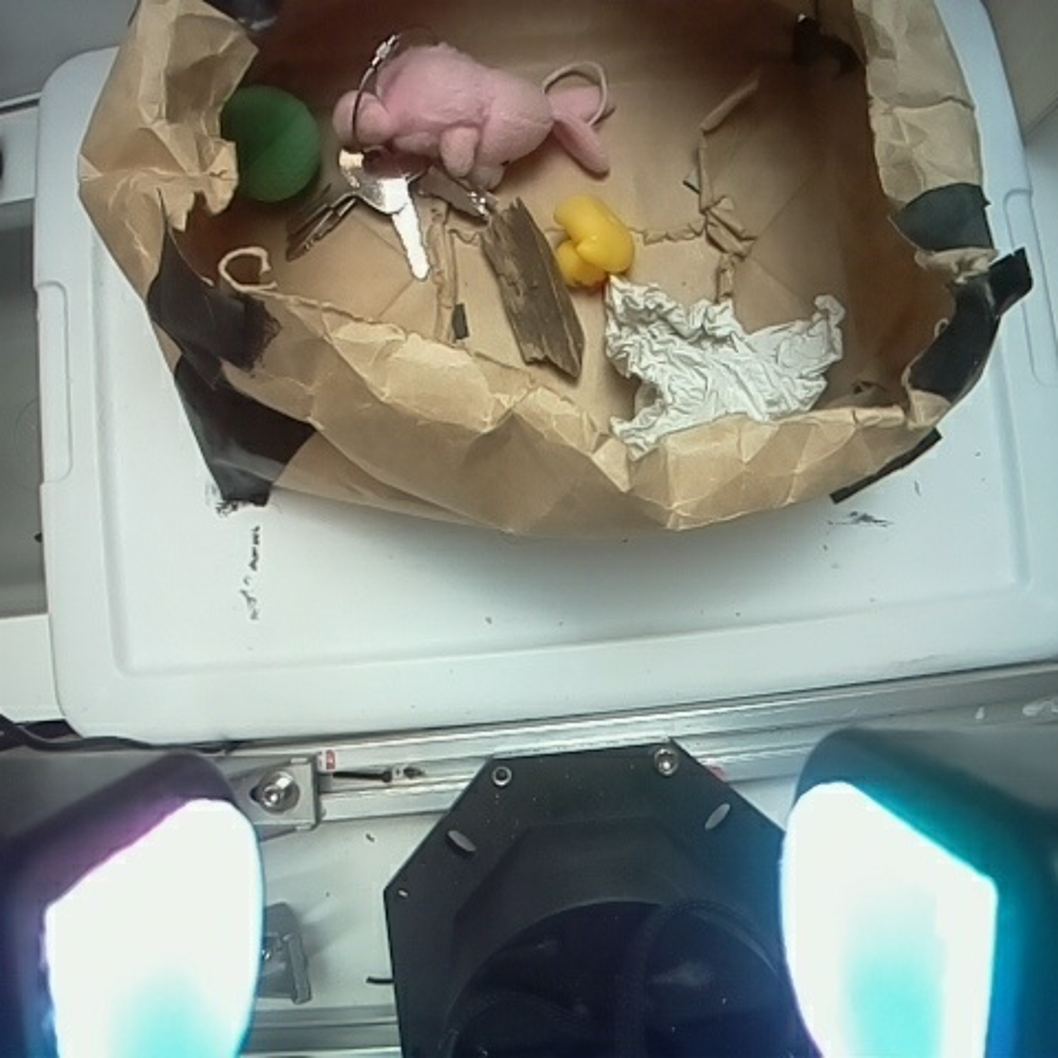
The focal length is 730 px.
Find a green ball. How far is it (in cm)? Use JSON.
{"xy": [274, 137], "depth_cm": 26.7}
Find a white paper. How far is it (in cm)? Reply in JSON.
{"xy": [717, 366], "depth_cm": 25.3}
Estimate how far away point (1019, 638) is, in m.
0.275
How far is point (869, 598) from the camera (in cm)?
27.9
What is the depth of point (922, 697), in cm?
27.7
